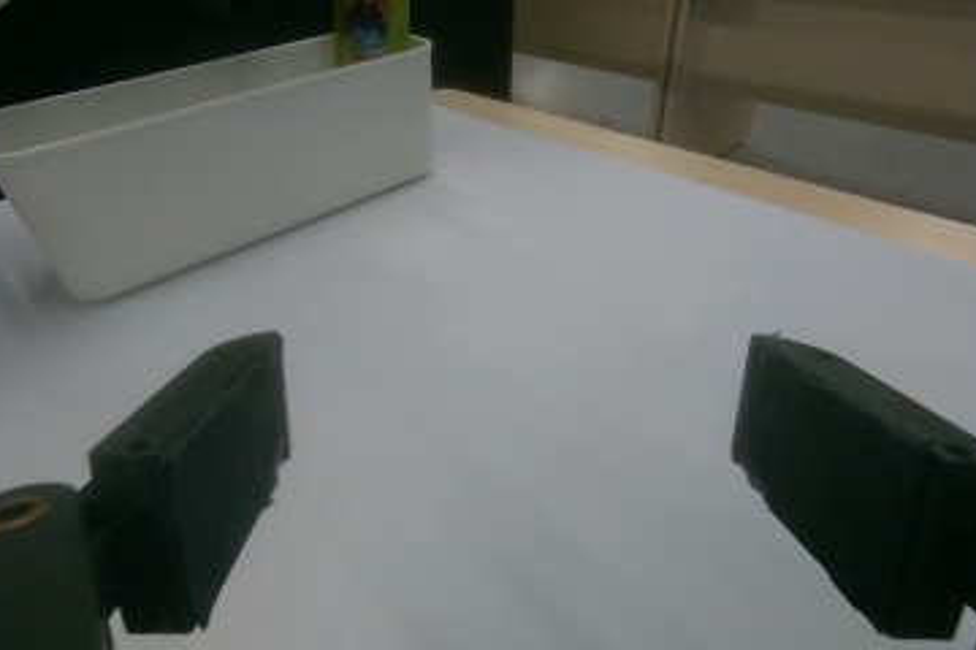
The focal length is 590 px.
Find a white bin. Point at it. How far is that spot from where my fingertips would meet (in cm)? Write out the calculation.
Where the fingertips would meet: at (503, 359), depth ≈ 11.2 cm
White bin: at (155, 169), depth ≈ 32.5 cm
Forward = object depth − fingertip depth = 32.5 − 11.2 = 21.3 cm
Right of the fingertips ≈ -17.6 cm
Down from the fingertips ≈ -9.3 cm
Distance = √(forward² + right² + down²) = √(21.3² + (-17.6)² + (-9.3)²) = 29.2 cm
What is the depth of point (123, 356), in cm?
30.4
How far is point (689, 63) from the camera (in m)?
1.631
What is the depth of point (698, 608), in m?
0.187
